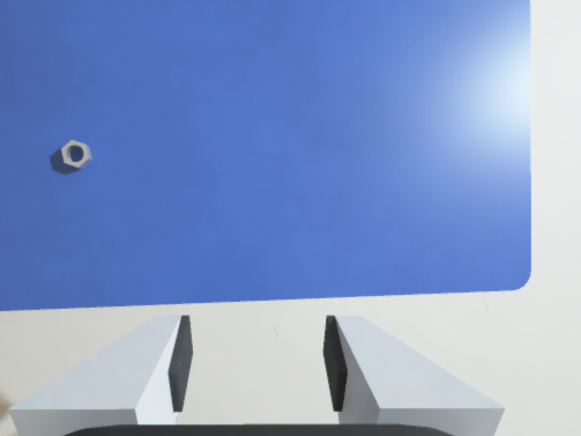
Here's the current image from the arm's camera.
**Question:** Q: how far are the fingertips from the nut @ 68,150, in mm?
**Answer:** About 111 millimetres straight-line.

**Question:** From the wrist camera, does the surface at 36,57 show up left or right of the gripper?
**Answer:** I'd say left.

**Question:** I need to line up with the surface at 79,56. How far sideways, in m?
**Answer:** 0.07 metres left, roughly.

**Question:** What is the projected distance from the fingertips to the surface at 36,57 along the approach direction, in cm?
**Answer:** 9 centimetres or so.

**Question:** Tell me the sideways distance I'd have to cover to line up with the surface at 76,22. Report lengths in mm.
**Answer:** Best guess: 73 millimetres left.

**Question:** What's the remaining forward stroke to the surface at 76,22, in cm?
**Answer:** Around 10 centimetres to go.

